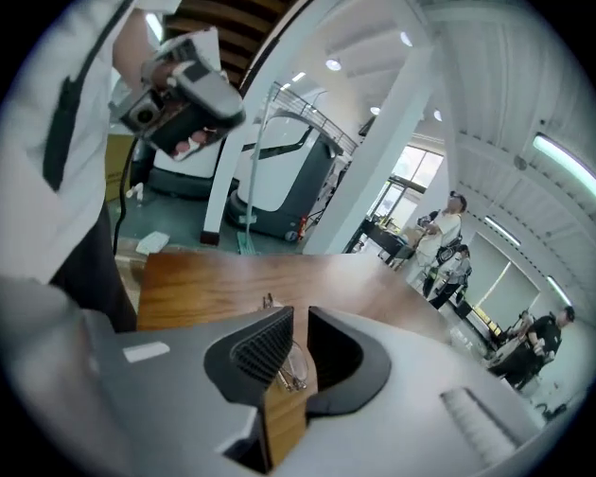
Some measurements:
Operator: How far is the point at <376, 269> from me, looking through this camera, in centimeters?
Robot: Its depth is about 64.1 centimeters.
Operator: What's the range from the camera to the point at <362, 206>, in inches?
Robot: Its depth is about 38.7 inches.
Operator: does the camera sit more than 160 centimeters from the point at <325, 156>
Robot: Nope.
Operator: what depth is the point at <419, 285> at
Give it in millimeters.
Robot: The point at <419, 285> sits about 1427 millimeters away.
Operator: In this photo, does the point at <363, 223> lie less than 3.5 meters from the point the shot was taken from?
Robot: Yep.
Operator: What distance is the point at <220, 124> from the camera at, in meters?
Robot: The camera is 0.096 meters from the point at <220, 124>.
